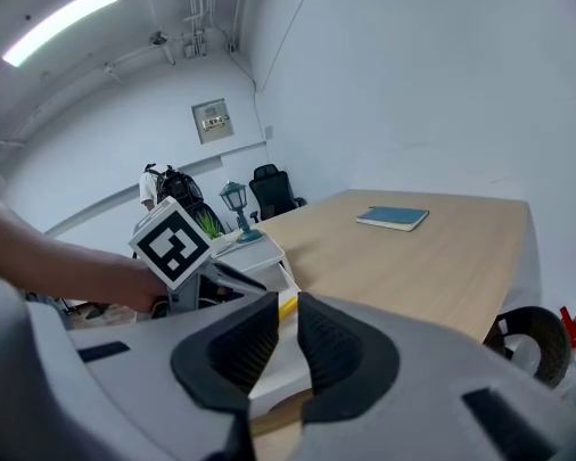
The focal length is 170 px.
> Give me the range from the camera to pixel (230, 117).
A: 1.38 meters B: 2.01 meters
B
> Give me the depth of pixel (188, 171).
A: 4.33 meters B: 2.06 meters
B
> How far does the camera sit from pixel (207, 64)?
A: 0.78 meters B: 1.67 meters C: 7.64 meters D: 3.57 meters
B
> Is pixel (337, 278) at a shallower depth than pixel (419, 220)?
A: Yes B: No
A
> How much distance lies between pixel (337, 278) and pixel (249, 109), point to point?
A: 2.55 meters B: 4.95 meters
A
